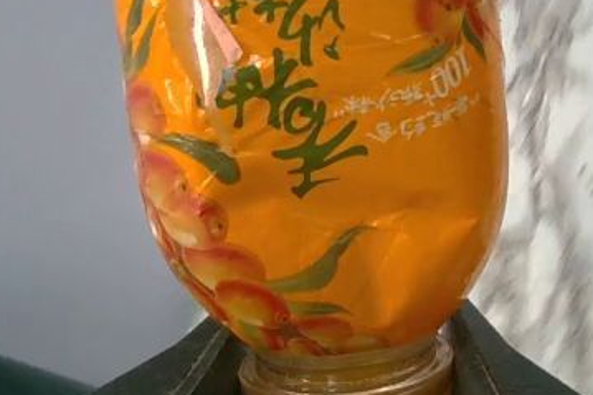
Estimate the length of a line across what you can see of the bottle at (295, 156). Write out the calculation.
True size ~ 5.9 cm
Edge pixels: (136, 166), (505, 143)
Apparent size = sqrt((505 - 136)**2 + (166 - 143)**2) = 370 px
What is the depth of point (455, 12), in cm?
9.5
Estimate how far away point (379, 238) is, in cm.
9.7
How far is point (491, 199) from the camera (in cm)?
10.7
